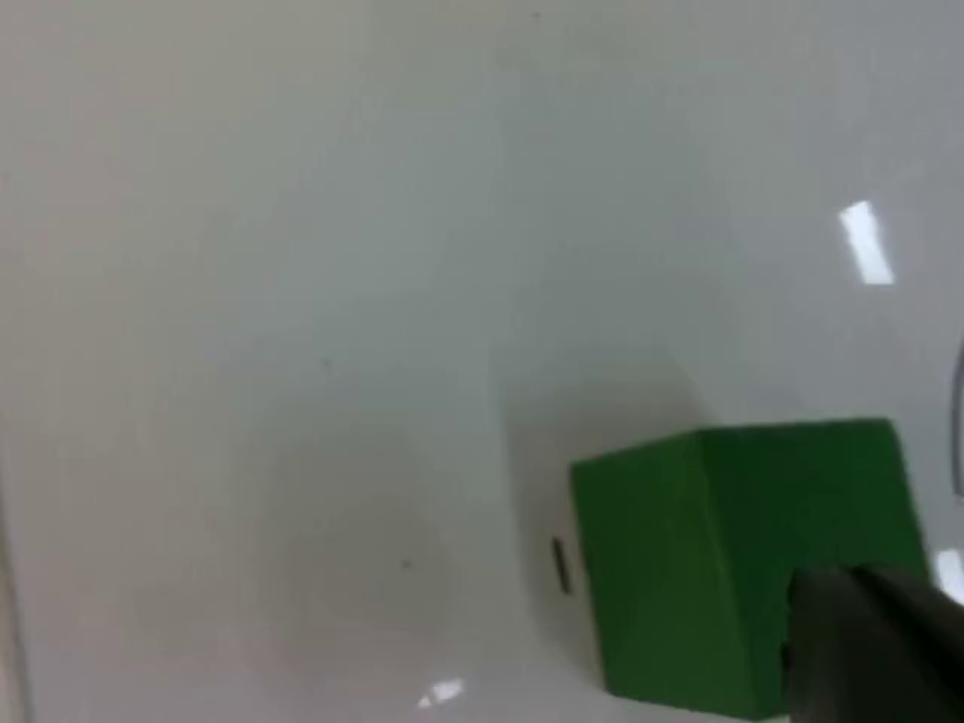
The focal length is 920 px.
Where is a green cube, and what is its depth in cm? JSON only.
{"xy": [701, 523], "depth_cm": 16.5}
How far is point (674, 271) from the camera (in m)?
0.245
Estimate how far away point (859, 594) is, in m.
0.107
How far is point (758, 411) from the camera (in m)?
0.244
